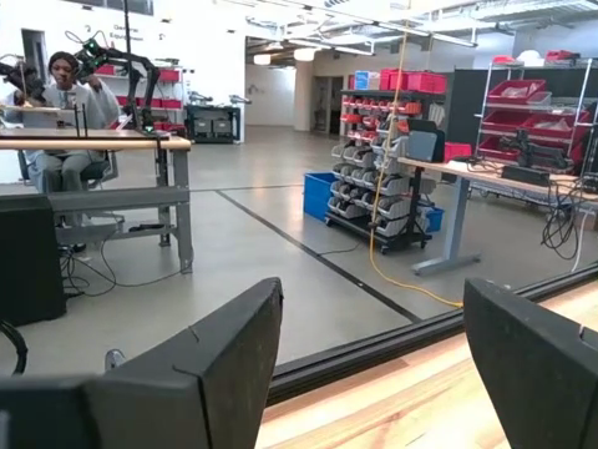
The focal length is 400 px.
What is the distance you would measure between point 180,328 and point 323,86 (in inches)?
181.60

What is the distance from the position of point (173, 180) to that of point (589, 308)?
249.4 cm

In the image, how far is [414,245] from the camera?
333.4 centimetres

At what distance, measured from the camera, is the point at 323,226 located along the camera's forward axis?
373.3 cm

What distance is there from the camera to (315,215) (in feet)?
13.237

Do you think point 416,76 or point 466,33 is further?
point 466,33

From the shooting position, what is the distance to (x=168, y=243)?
9.925 ft

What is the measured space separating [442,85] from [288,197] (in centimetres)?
227.5

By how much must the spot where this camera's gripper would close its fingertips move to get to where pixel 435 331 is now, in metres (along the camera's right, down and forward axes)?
(0.137, 0.103, 0.342)

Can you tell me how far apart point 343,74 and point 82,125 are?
4081 mm

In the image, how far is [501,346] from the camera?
0.081 m

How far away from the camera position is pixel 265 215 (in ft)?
13.055

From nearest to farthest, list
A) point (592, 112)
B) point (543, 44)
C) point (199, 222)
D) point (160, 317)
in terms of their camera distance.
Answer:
point (160, 317)
point (199, 222)
point (592, 112)
point (543, 44)

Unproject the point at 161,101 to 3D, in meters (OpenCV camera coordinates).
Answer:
(-1.914, -1.723, 5.868)

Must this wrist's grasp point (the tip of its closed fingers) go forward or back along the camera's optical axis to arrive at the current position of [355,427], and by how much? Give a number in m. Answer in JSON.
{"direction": "forward", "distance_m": 0.216}

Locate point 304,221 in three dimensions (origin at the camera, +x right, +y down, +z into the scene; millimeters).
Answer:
(63, -29, 3831)

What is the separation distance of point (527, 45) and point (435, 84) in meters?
3.289

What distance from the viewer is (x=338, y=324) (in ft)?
6.911

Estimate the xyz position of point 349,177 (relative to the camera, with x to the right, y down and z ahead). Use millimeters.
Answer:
(441, -401, 3454)

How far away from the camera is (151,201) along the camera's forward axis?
2424 millimetres

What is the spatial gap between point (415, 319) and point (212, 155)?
4.556 metres

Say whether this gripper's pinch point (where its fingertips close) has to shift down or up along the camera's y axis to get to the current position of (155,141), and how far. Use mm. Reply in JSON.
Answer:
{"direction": "up", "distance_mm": 476}

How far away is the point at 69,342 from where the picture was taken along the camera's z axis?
1848 millimetres

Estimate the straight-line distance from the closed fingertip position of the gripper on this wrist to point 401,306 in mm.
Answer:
2346

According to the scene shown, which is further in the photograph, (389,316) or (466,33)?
(466,33)

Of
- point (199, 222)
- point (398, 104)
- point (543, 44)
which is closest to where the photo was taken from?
point (398, 104)
